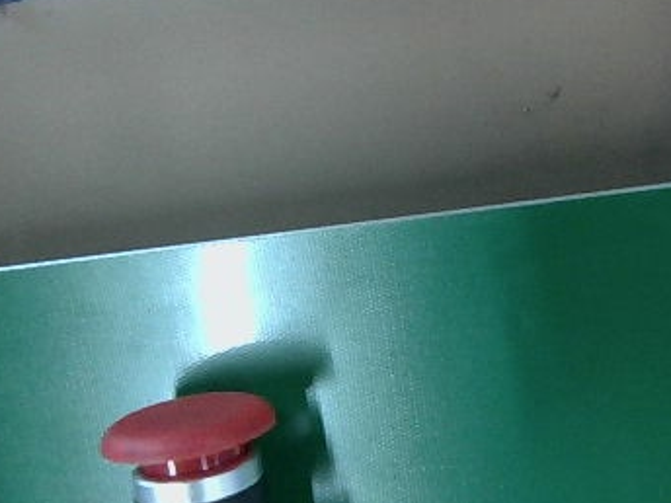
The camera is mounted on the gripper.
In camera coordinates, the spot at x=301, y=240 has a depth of 22 cm.
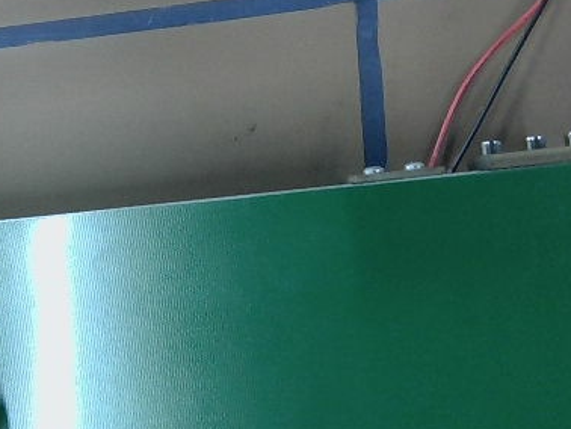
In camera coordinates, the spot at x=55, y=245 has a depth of 26 cm.
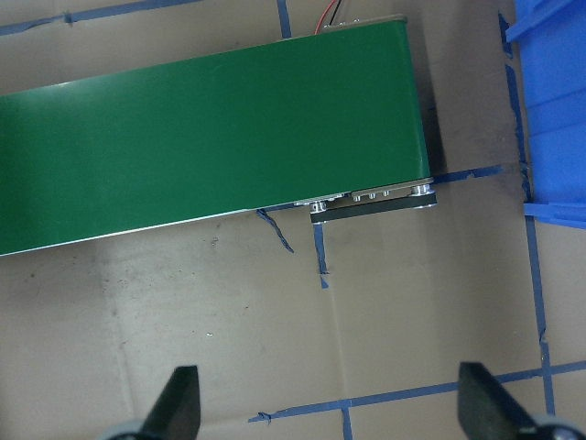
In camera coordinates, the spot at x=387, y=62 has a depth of 40 cm.
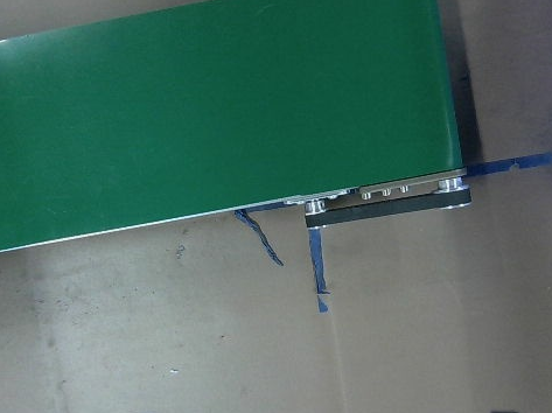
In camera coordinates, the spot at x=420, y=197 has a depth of 40 cm.
